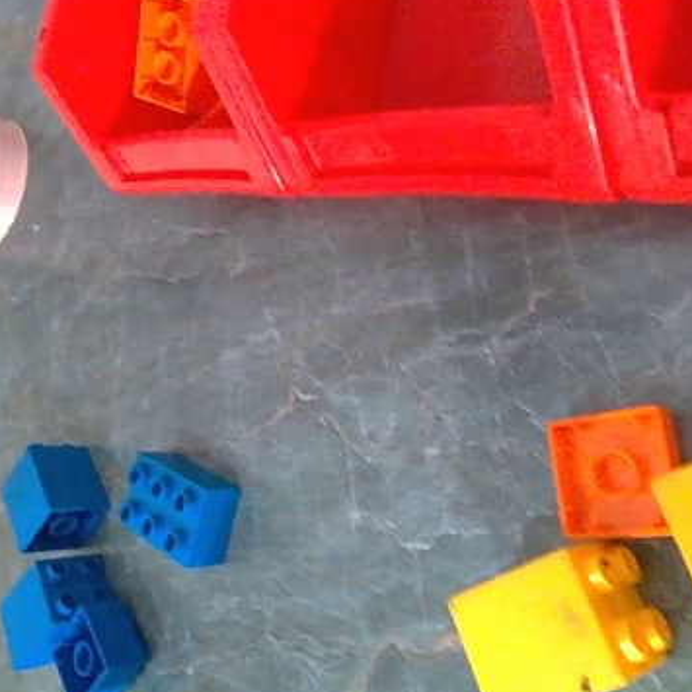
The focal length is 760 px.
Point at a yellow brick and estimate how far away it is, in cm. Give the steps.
Pixel: (558, 634)
Endpoints: (471, 662), (639, 600)
Apparent size = √((639 - 471)² + (662 - 600)²) = 179 px
Actual size ≈ 4.6 cm
Depth = focal length · actual size / apparent size = 760 · 4.6 / 179 = 19.5 cm
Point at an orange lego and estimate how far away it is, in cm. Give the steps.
Pixel: (609, 455)
Endpoints: (608, 413), (627, 537)
Apparent size = √((627 - 608)² + (537 - 413)²) = 125 px
Actual size ≈ 3.2 cm
Depth = focal length · actual size / apparent size = 760 · 3.2 / 125 = 19.5 cm
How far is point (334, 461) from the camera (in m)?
0.28
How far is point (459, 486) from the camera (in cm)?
24.3
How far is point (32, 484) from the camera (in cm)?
35.1
